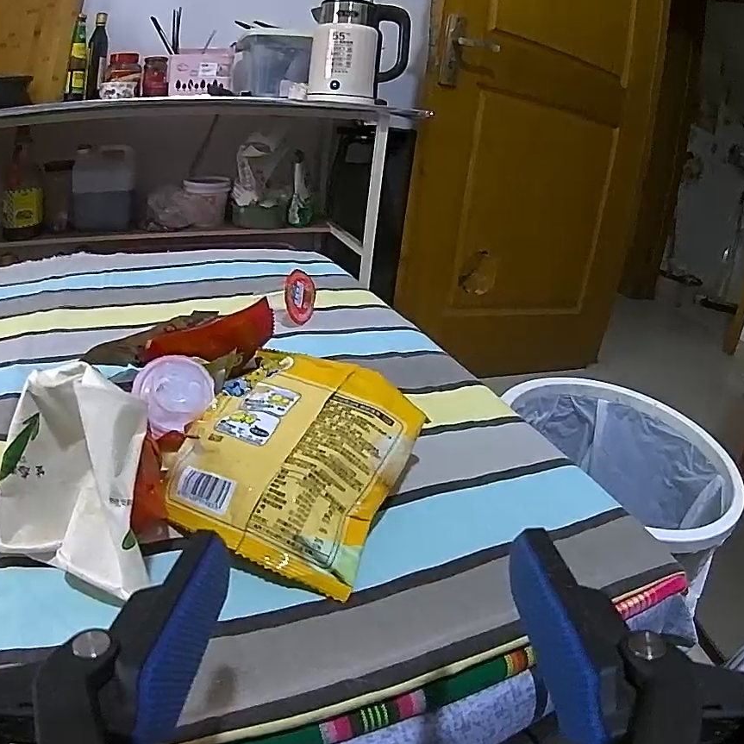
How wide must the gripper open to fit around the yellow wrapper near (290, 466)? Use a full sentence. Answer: The breadth of the yellow wrapper near (290, 466) is about 10 cm.
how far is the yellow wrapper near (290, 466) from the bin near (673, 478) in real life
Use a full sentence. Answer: The distance from the bin near (673, 478) to the yellow wrapper near (290, 466) is 43 cm.
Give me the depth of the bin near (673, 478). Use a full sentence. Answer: Measured from the camera, the bin near (673, 478) is 47 cm away.
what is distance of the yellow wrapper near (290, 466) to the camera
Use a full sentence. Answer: The estimated depth of the yellow wrapper near (290, 466) from the camera is 22 cm.
